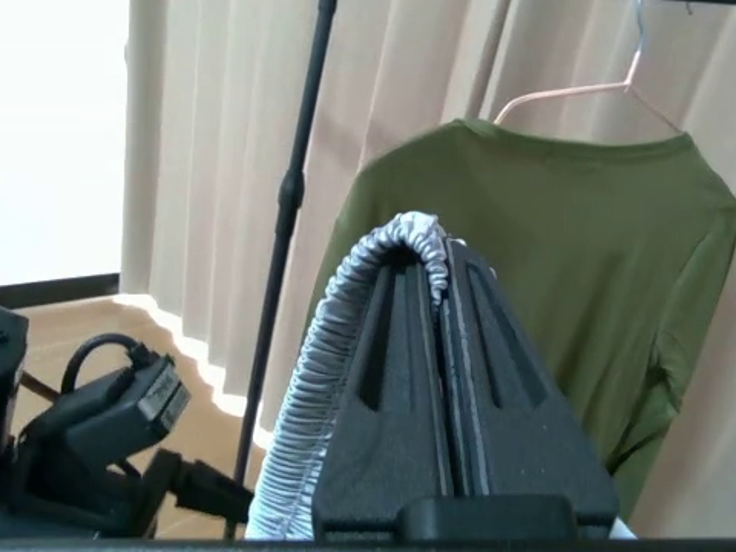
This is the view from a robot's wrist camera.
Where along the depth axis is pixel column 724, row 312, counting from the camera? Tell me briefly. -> Along the camera's viewing axis, pixel column 724, row 312 is 52.8 centimeters out.
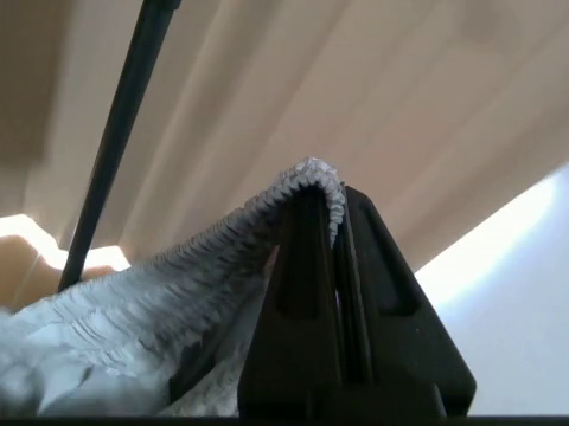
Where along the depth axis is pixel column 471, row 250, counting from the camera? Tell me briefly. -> Along the camera's viewing axis, pixel column 471, row 250 is 87.3 centimeters out.
